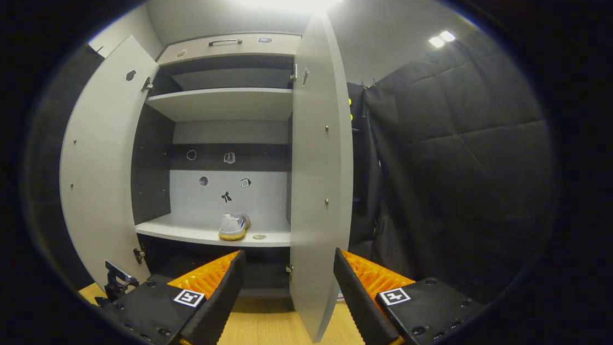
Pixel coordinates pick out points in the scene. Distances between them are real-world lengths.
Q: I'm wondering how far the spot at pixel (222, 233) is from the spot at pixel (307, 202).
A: 25.1 centimetres
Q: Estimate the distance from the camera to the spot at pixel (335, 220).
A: 18.2 centimetres
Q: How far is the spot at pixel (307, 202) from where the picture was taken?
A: 29.3 centimetres
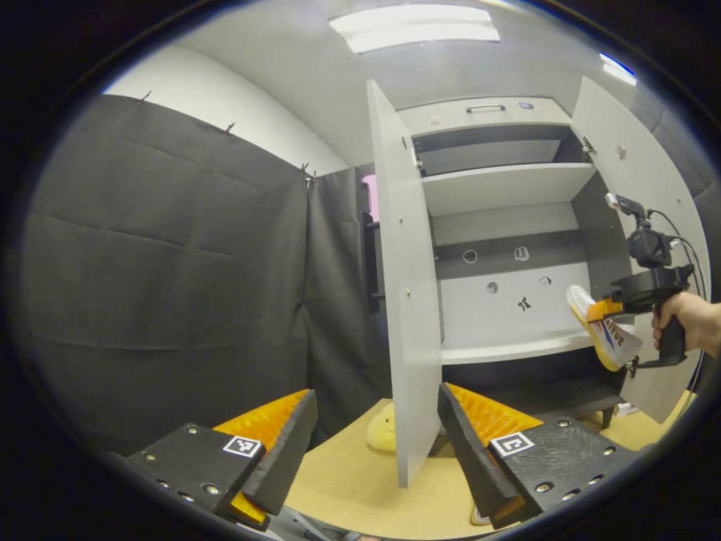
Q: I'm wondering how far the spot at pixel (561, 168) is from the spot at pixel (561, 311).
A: 49.5 centimetres
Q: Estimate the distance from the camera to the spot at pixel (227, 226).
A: 93.8 centimetres
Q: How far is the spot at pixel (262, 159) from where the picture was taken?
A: 117.2 centimetres
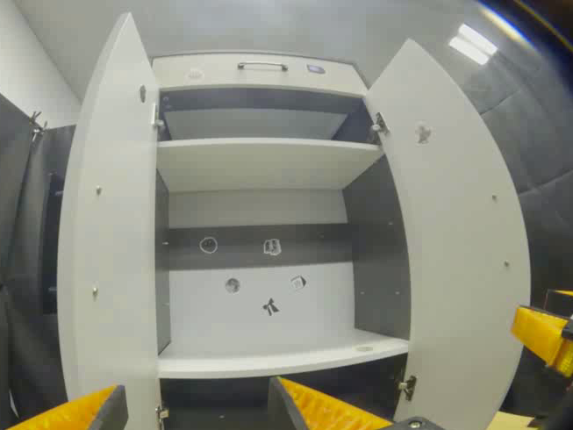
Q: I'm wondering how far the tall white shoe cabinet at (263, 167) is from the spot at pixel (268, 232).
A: 21.2 centimetres
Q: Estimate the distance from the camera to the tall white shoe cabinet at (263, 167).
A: 70.4 centimetres
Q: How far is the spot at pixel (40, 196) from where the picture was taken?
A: 83.8 centimetres
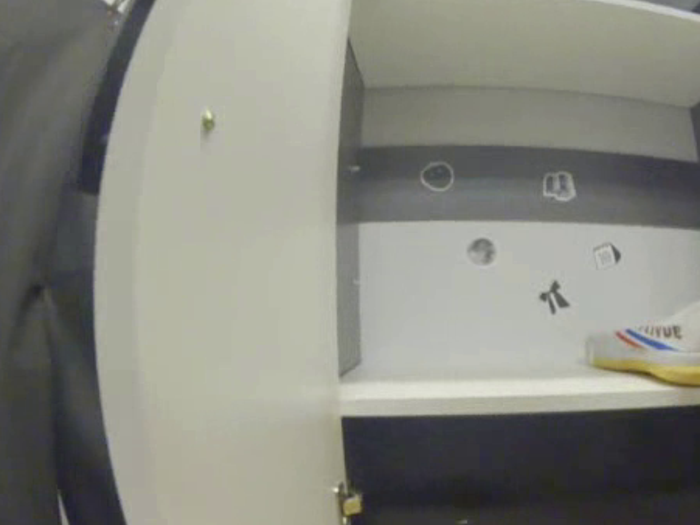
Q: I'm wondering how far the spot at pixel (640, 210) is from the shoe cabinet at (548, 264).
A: 17.5 centimetres
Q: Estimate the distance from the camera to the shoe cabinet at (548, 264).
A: 64.6 centimetres
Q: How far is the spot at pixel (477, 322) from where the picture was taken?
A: 65.3 centimetres
